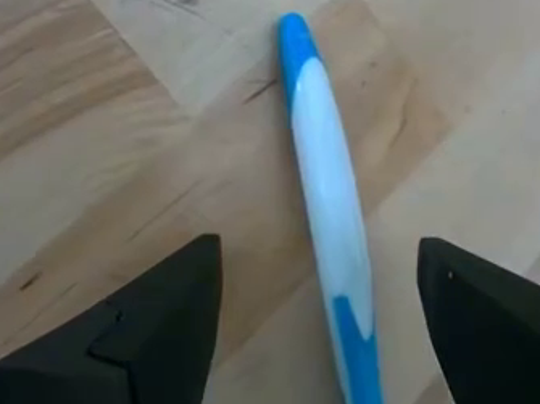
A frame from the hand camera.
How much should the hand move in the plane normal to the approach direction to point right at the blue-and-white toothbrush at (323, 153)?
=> 1 mm right and 20 mm up
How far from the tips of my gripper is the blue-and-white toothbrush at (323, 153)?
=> 22 mm
